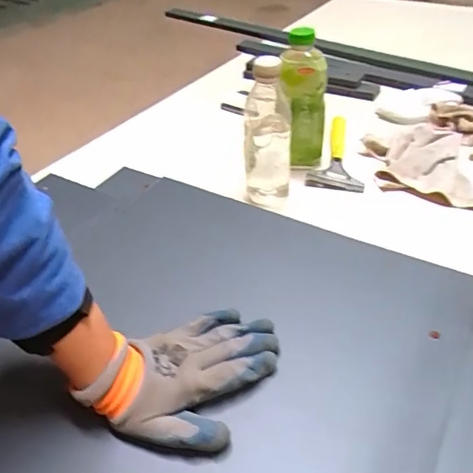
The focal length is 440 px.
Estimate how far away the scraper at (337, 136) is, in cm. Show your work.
Edges: (335, 116), (336, 189)
True size ≈ 13.4 cm
Size in the image = √((336 − 335)² + (189 − 116)²) = 73 px
Distance = focal length × true size / size in the image = 440 × 13.4 / 73 = 80.8 cm
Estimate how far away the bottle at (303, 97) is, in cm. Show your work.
Edges: (303, 26), (303, 168)
True size ≈ 23.4 cm
Size in the image = 168 − 26 = 142 px
Distance = focal length × true size / size in the image = 440 × 23.4 / 142 = 72.5 cm
